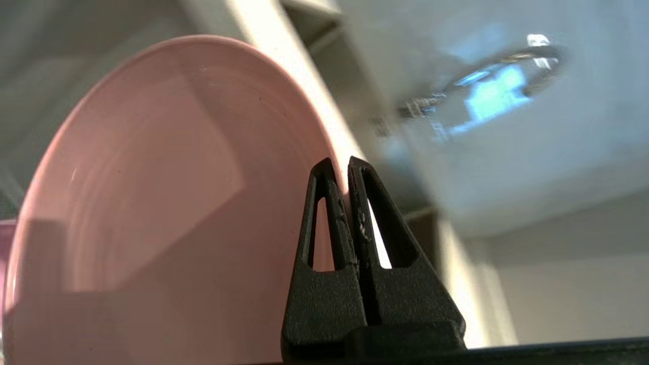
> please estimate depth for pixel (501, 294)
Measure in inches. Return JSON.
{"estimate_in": 25.3}
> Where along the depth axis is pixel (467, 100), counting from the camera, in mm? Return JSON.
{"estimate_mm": 659}
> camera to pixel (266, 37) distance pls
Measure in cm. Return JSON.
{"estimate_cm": 30.2}
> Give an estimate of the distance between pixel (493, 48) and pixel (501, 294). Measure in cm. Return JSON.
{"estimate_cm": 46.8}
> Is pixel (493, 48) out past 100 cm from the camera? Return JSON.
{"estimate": false}
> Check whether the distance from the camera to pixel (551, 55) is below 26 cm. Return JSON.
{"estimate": false}
